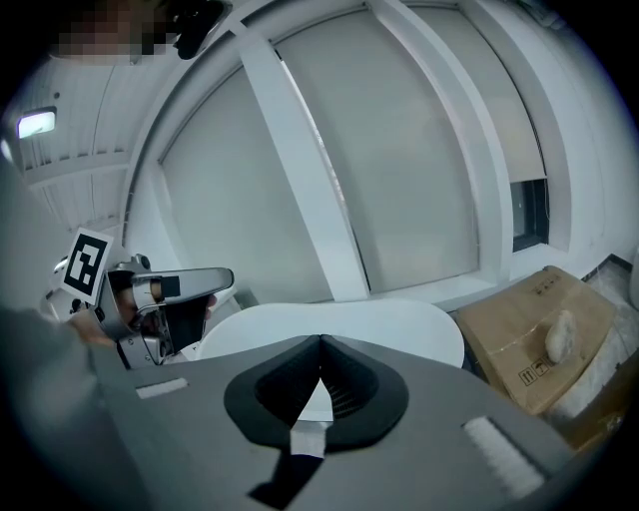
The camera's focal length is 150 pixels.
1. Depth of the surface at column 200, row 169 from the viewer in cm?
In this image, the depth of the surface at column 200, row 169 is roughly 105 centimetres.
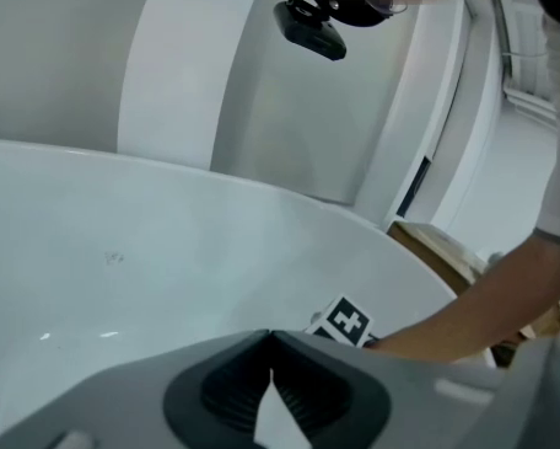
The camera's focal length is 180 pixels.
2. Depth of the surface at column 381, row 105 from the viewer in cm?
In this image, the depth of the surface at column 381, row 105 is roughly 76 centimetres.
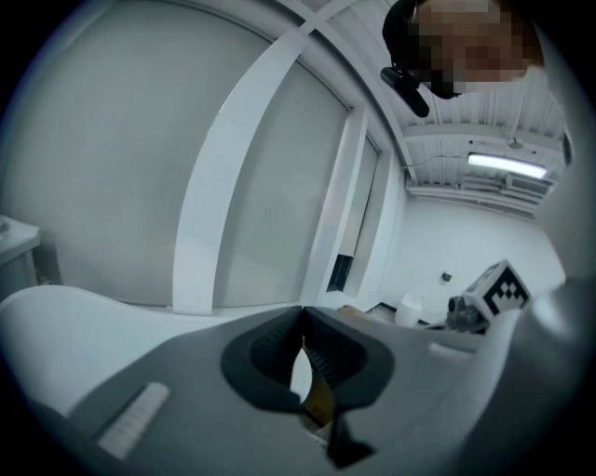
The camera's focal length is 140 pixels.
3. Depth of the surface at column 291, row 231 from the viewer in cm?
In this image, the depth of the surface at column 291, row 231 is roughly 113 centimetres.
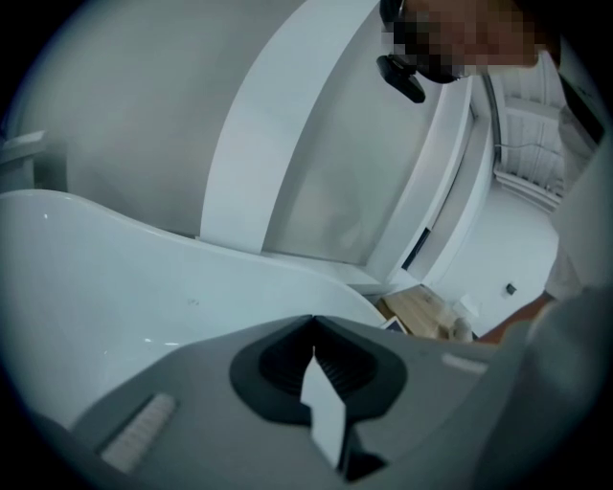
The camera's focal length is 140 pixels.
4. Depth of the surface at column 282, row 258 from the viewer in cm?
In this image, the depth of the surface at column 282, row 258 is roughly 71 centimetres.
